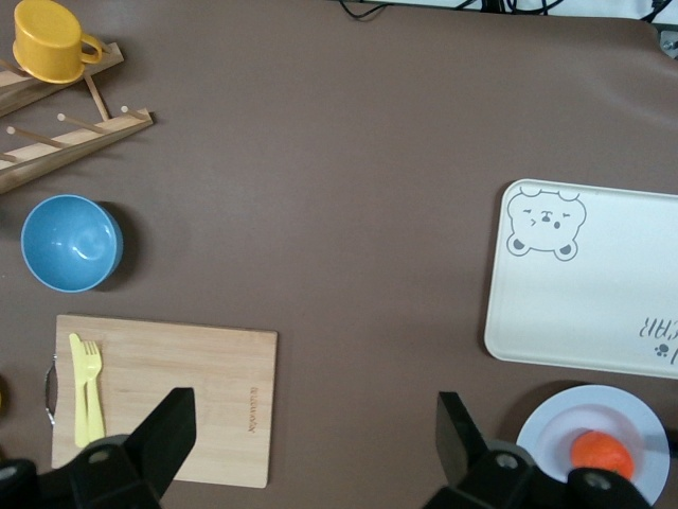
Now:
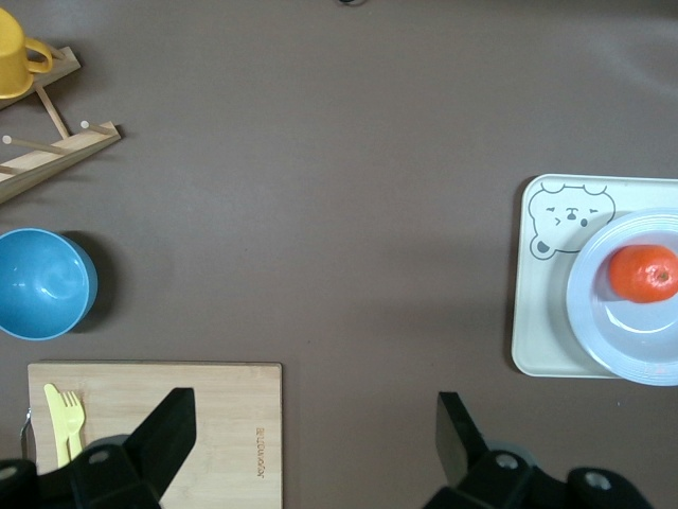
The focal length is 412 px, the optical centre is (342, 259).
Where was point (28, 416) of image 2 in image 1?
[53, 360]
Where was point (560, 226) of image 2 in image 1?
[535, 227]
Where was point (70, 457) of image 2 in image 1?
[86, 399]
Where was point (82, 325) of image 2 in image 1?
[106, 283]
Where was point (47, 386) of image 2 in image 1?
[71, 335]
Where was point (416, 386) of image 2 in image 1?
[396, 361]
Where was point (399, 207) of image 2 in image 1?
[392, 200]
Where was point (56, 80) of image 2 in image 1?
[102, 70]
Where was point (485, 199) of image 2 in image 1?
[469, 198]
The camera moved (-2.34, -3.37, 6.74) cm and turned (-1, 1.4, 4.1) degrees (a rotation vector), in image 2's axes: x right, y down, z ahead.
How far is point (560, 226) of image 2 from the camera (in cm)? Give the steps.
Match in image 1: (535, 227)
Lens distortion: small
Corrected for the turn = (535, 227) rotated by (1, -1.4, -4.1) degrees = (520, 207)
Shift in x = 520 − 560 = -40 px
Pixels from centre = 520 − 342 = 178 px
Depth = (focal length × move right − pixels from centre × move ahead) / shift = (412 × (-2.34) − 178 × 6.74) / (-40) = (-964.08 − 1199.72) / (-40) = -2163.8 / (-40) = 54.1 cm
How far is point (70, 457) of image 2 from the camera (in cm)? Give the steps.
Match in image 1: (86, 399)
Lens distortion: small
Corrected for the turn = (86, 399) rotated by (1, -1.4, -4.1) degrees = (84, 412)
Shift in y = 412 − 457 = -45 px
Pixels from centre = 412 − 259 = 153 px
Depth = (focal length × move down − pixels from centre × move ahead) / shift = (412 × (-3.37) − 153 × 6.74) / (-45) = (-1388.44 − 1031.22) / (-45) = -2419.66 / (-45) = 53.8 cm
